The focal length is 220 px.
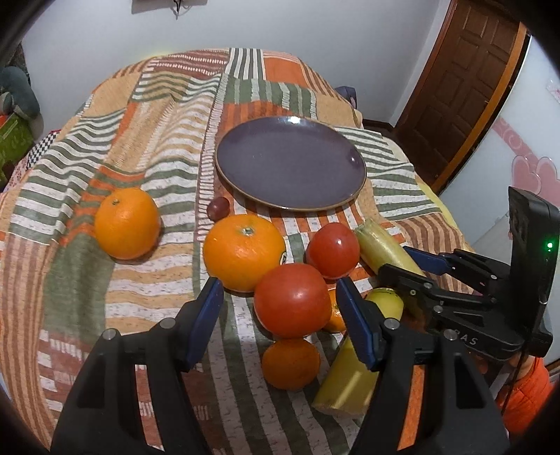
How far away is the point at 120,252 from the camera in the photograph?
0.475 ft

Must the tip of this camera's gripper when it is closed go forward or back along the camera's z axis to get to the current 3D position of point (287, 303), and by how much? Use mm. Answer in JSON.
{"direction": "back", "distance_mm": 19}

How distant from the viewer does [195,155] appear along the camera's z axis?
0.255m

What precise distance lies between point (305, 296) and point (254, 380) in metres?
0.073

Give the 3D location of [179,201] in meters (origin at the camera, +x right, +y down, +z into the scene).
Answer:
(-0.105, -0.026, 0.204)

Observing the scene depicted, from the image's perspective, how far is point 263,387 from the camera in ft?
0.375

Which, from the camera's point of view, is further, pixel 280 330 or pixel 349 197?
pixel 349 197

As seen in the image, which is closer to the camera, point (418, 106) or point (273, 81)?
point (273, 81)

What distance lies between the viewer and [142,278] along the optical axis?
6.04 inches

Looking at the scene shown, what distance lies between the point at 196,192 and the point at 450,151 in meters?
2.039

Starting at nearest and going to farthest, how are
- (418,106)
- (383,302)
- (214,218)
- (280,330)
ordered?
(280,330) < (383,302) < (214,218) < (418,106)

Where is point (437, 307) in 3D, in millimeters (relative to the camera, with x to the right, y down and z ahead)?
(101, 53, 105)

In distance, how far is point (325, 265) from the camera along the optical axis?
16.6 centimetres

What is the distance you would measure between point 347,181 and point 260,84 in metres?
0.324

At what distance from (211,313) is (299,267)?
6.1 centimetres

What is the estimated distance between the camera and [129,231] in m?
0.144

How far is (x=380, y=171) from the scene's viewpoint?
0.308m

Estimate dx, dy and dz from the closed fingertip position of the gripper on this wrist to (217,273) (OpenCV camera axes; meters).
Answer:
(-0.044, -0.001, 0.012)

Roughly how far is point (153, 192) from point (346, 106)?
0.499 metres

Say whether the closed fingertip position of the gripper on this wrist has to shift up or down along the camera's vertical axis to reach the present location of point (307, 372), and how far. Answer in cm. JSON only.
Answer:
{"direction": "down", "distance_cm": 5.3}

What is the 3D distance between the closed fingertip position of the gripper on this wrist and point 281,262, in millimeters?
24

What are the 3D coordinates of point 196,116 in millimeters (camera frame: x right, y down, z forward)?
(-134, -174, 290)

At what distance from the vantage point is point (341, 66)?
123.4cm

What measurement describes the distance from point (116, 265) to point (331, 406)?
20.2 cm

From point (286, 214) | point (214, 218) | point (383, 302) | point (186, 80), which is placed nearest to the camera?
point (383, 302)

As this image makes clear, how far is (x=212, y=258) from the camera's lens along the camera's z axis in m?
0.143

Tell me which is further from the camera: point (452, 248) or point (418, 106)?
point (418, 106)
